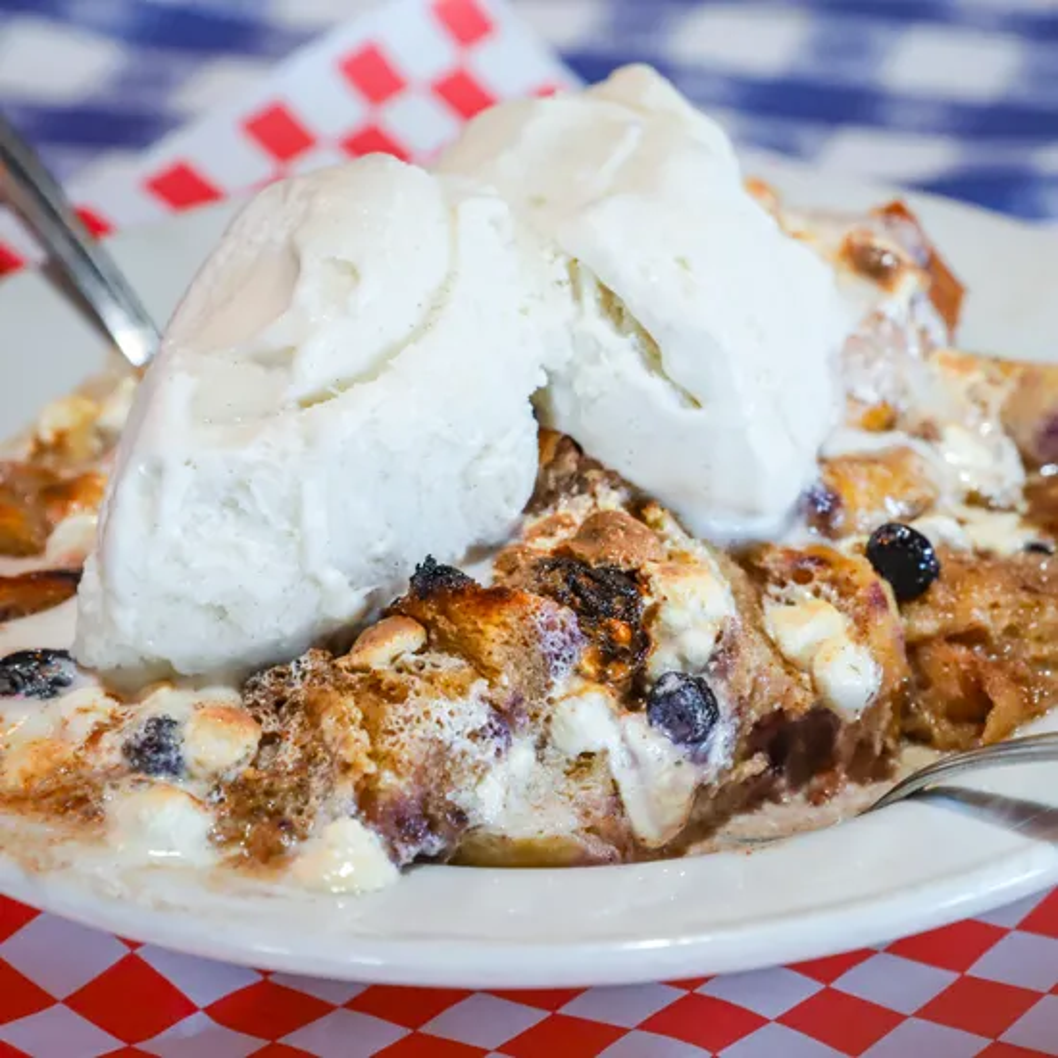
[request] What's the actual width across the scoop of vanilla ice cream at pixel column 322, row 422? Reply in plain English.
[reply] The breadth of the scoop of vanilla ice cream at pixel column 322, row 422 is about 0.05 meters.
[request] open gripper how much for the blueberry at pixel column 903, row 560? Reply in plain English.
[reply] Side to side, the width of the blueberry at pixel column 903, row 560 is about 0.01 meters.
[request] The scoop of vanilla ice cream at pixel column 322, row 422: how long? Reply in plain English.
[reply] At its longest, the scoop of vanilla ice cream at pixel column 322, row 422 measures roughly 0.07 meters.
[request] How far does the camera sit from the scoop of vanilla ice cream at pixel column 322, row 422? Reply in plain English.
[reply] The camera is separated from the scoop of vanilla ice cream at pixel column 322, row 422 by 0.25 meters.
